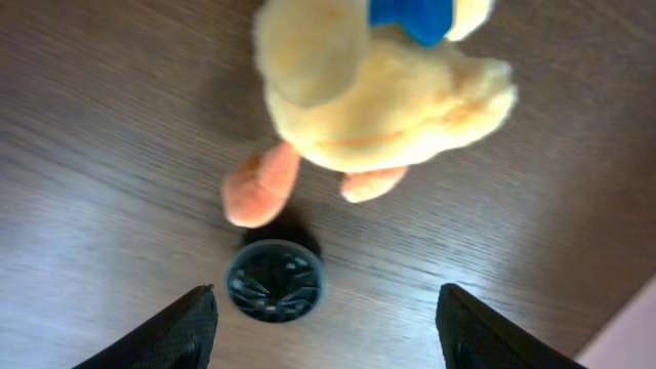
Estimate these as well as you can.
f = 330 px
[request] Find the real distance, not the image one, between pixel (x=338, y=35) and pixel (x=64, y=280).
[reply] 21.2 cm
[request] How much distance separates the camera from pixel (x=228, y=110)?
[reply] 15.9 cm
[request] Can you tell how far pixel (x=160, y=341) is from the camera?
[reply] 6.5 cm
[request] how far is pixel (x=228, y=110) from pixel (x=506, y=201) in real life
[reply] 15.3 cm
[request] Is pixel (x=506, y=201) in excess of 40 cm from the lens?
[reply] no
